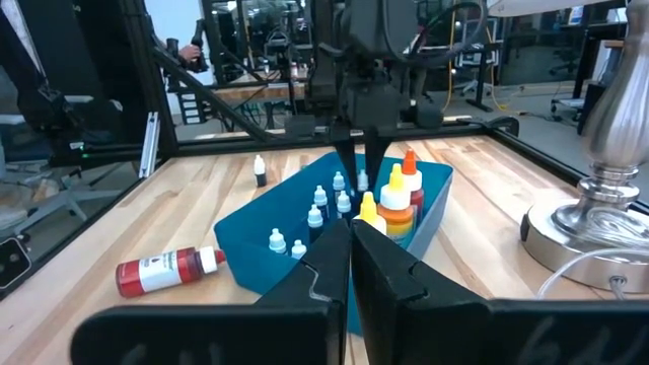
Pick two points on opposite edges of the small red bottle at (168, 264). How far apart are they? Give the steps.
Real size ~ 3.4 cm
Edge pixels: (166, 253), (174, 285)
Size in the image = sqrt((174 - 166)**2 + (285 - 253)**2) = 33 px
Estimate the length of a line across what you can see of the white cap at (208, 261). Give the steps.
Real size ~ 2.8 cm
Edge pixels: (205, 246), (210, 272)
Size in the image = sqrt((210 - 205)**2 + (272 - 246)**2) = 26 px
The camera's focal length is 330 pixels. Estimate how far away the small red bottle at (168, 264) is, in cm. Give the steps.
Distance from the camera = focal length * real size / size in the image = 330 * 3.4 / 33 = 34.0 cm
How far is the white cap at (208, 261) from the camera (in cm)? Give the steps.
Distance from the camera = focal length * real size / size in the image = 330 * 2.8 / 26 = 35.5 cm
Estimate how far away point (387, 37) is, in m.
0.292
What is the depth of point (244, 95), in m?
1.650
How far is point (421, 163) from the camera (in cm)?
43.0
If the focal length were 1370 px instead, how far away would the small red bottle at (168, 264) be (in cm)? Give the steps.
Distance from the camera = focal length * real size / size in the image = 1370 * 3.4 / 33 = 141.2 cm
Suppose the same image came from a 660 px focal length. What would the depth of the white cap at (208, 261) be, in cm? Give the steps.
Distance from the camera = focal length * real size / size in the image = 660 * 2.8 / 26 = 71.1 cm
